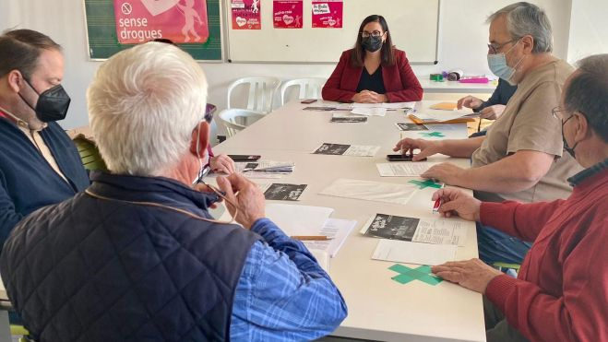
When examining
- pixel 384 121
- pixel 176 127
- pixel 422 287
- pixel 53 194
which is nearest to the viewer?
pixel 176 127

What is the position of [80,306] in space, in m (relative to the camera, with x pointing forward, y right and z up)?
(0.91, -0.36, -0.22)

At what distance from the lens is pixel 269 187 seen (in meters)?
2.10

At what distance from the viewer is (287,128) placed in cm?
317

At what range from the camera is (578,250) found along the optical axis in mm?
1176

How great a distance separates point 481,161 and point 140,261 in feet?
5.45

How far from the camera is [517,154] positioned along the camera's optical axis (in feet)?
6.36

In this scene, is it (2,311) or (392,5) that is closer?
(2,311)

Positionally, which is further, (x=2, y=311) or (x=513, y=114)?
(x=513, y=114)

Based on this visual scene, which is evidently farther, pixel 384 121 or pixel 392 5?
pixel 392 5

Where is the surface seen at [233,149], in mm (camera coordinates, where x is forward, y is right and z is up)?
(2723, -338, 102)

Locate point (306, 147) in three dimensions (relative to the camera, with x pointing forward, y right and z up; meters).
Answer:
(2.72, 0.01, 0.12)

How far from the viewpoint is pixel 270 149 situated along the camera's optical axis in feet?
8.84

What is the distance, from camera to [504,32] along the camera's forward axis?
2.09 meters

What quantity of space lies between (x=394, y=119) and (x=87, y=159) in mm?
1732

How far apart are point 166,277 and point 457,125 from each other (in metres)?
2.52

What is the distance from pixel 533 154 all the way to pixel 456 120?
4.18ft

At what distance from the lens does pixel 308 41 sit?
5168 mm

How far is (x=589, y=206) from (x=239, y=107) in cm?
451

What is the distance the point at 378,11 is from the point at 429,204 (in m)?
3.42

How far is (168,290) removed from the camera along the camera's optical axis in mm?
881

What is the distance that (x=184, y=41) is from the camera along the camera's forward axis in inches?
212

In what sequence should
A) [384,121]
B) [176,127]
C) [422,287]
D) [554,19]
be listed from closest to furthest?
[176,127] → [422,287] → [384,121] → [554,19]
